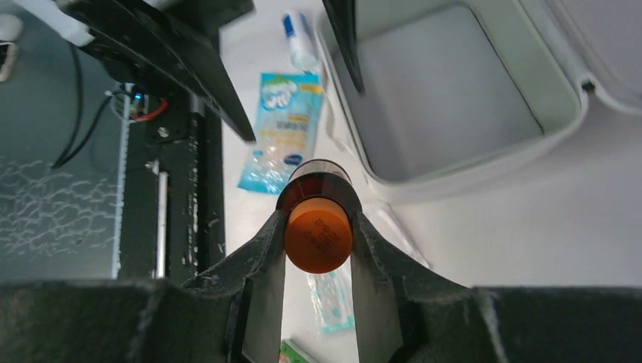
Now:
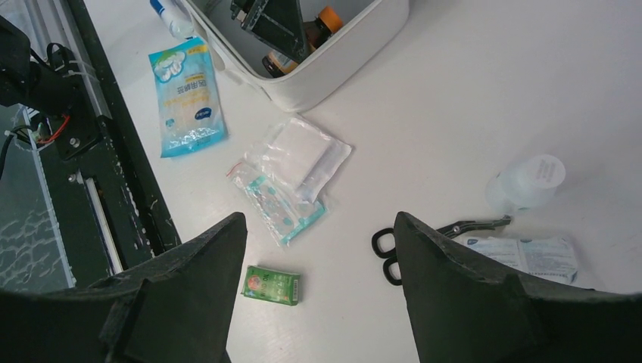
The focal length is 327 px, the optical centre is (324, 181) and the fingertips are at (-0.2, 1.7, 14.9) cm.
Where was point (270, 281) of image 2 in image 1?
out of view
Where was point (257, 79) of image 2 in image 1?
[365, 169]
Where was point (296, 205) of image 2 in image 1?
[351, 301]
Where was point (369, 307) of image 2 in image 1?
out of view
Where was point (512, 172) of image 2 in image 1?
out of view
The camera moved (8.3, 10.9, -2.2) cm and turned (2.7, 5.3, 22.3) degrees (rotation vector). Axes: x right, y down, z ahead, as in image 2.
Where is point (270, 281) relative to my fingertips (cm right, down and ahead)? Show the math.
In image 1: out of view, so can't triangulate
Depth ≈ 36.1 cm
Right of the camera = (x - centre x) * depth / focal length = (270 - 324) * 36.1 / 327 = -6.0 cm
Down from the camera = (y - centre y) * depth / focal length = (281 - 181) * 36.1 / 327 = 11.0 cm
Offset = (right, down, depth) - fingertips = (-6.0, 11.0, 36.1) - (-0.2, 1.7, 14.9) = (-5.8, 9.3, 21.2) cm
Would the fingertips close on that exact spot? no
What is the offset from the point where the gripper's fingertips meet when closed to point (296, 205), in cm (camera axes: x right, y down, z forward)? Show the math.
In image 1: (351, 301)
Lens distortion: small
Corrected for the turn = (351, 301) rotated by (-2.7, -5.3, -22.3) degrees = (368, 303)
Shift in y = 303 - 205 = 98 px
Pixels from centre = 303 - 181 = 122 px
Depth = (focal length * move down - pixels from centre * move ahead) / shift = (327 * 10.9 - 122 * (-2.2)) / 98 = (3564.3 - (-268.4)) / 98 = 3832.7 / 98 = 39.1 cm
Right of the camera = (x - centre x) * depth / focal length = (296 - 324) * 39.1 / 327 = -3.3 cm
Down from the camera = (y - centre y) * depth / focal length = (205 - 181) * 39.1 / 327 = 2.9 cm
Offset = (right, down, depth) - fingertips = (-3.3, 2.9, 39.1) - (-0.2, 1.7, 14.9) = (-3.1, 1.2, 24.2) cm
Would the fingertips close on that exact spot? no
